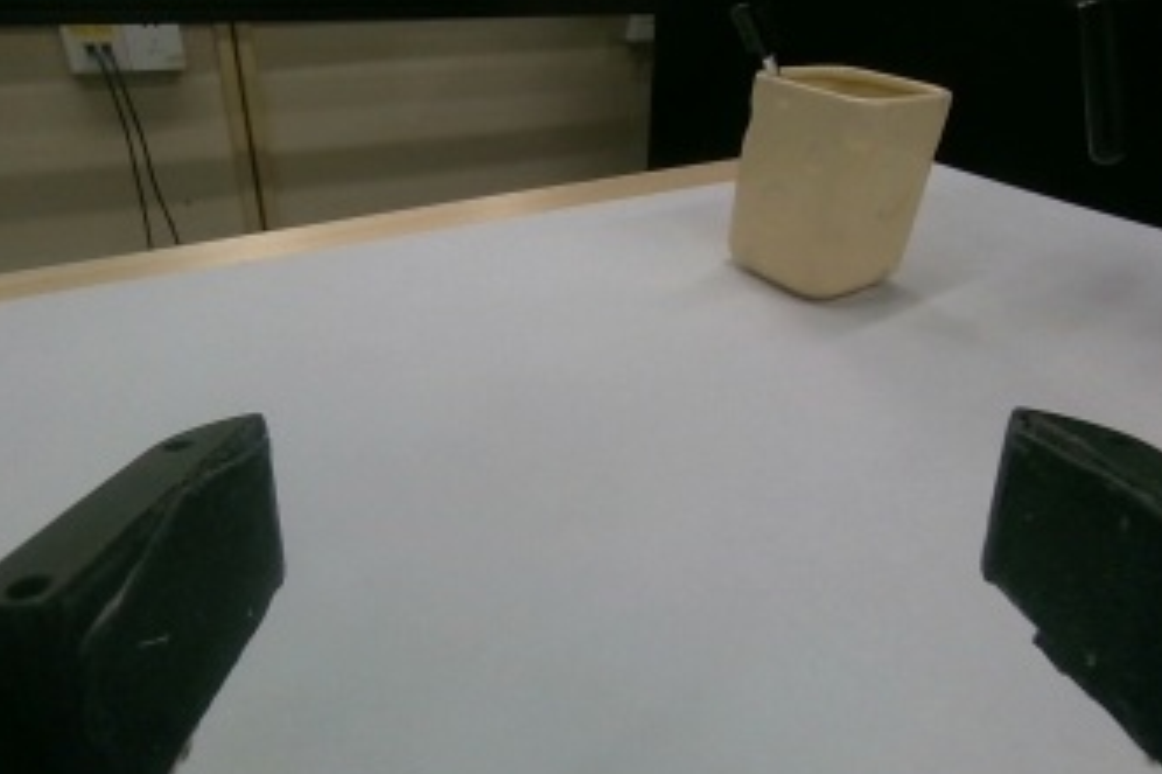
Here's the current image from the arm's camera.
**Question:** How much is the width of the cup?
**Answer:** The cup has a width of 4 in.

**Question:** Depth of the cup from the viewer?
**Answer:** Along the camera's viewing axis, the cup is 15 in out.

